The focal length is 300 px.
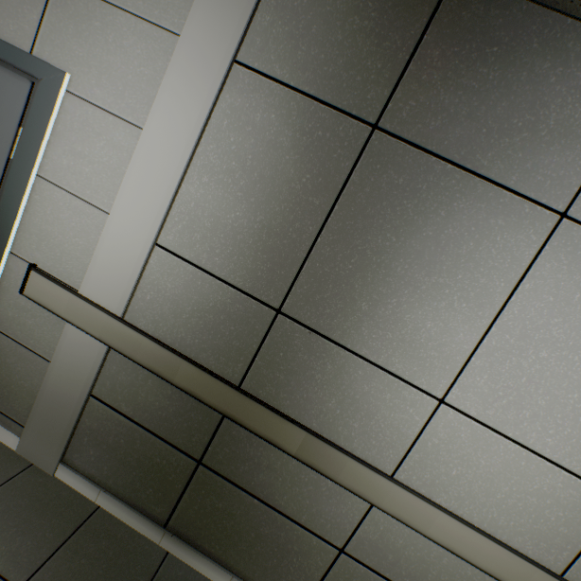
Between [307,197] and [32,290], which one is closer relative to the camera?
[307,197]

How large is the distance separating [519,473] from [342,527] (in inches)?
36.7

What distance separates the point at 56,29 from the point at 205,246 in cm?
141

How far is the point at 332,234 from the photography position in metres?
1.50

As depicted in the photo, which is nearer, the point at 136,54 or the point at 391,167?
the point at 391,167

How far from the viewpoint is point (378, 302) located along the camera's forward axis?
1.50 m

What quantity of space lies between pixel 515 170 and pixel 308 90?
101 centimetres

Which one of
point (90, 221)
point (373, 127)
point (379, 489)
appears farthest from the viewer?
point (90, 221)

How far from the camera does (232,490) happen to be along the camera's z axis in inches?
67.7

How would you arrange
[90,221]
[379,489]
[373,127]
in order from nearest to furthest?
1. [373,127]
2. [379,489]
3. [90,221]

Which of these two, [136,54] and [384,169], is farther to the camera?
[136,54]

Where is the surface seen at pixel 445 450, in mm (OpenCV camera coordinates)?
(773, 801, 1518)

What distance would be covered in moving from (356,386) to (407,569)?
102 centimetres

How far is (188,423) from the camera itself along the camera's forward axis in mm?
1722

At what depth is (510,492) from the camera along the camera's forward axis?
4.89ft

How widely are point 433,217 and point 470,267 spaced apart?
290mm

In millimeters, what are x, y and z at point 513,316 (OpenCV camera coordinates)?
(1034, 121, 1412)

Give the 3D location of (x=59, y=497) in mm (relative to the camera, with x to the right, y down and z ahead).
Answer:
(-1368, 1223, 1783)

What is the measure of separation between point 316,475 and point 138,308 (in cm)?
134

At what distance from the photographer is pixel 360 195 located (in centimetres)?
146

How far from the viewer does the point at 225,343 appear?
5.39 ft

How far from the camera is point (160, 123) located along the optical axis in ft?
5.08

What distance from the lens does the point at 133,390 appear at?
1.76 meters
